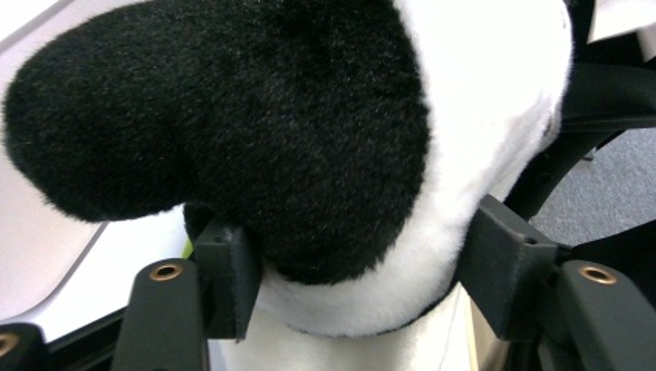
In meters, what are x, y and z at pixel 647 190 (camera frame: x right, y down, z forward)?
(1.123, 0.018, 1.173)

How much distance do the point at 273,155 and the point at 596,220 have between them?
1.360m

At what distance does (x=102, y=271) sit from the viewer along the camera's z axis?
240 millimetres

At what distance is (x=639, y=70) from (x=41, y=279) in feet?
1.979

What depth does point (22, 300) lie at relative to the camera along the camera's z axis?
8.02 inches

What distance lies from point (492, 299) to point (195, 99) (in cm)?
7.6

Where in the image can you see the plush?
[310, 139]

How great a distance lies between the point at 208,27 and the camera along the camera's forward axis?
0.201ft

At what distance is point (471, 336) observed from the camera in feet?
0.786

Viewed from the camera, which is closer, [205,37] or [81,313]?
[205,37]

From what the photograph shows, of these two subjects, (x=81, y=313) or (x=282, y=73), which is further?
(x=81, y=313)

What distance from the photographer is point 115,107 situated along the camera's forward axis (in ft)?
0.195

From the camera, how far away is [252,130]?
0.064 m

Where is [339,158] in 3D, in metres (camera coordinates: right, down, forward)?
(0.002, -0.006, 0.069)

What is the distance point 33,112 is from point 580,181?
4.794ft

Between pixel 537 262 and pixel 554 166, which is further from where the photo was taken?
pixel 554 166

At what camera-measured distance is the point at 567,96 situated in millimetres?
341

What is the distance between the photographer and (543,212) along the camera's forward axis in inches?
43.06
